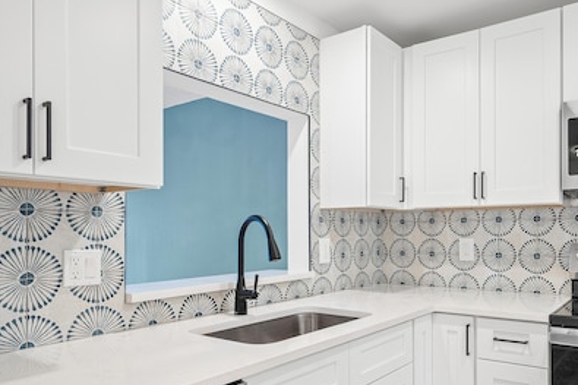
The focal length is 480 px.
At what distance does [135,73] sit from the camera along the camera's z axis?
1425mm

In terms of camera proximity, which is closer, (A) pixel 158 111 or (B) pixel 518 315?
(A) pixel 158 111

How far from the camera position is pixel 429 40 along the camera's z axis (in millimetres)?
2895

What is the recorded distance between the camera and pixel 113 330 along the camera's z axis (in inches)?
65.8

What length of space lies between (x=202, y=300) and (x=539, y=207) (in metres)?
1.73

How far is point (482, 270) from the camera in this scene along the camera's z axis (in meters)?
2.63

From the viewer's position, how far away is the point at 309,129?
253 cm

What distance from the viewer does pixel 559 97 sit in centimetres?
214

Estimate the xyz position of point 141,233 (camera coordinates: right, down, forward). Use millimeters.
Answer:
(-860, 250, 2955)

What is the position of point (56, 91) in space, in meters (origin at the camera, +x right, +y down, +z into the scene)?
(-0.55, -0.24, 1.25)

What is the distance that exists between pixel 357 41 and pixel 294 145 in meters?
0.61

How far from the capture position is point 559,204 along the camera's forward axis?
2.14 m

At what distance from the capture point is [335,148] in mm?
2529

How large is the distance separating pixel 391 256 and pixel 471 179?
2.79ft

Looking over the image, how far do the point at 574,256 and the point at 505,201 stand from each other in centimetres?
44

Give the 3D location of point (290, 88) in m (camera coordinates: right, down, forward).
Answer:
(0.02, -0.51, 2.45)

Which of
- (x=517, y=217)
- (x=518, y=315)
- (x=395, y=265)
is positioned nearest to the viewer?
(x=518, y=315)

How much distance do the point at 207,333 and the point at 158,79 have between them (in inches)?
34.1

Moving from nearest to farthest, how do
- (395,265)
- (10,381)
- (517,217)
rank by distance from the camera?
(10,381), (517,217), (395,265)

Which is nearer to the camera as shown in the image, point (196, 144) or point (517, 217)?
point (517, 217)

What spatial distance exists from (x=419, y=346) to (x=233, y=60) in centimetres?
149

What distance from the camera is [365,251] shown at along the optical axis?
2887mm

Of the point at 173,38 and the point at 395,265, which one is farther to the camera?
the point at 395,265
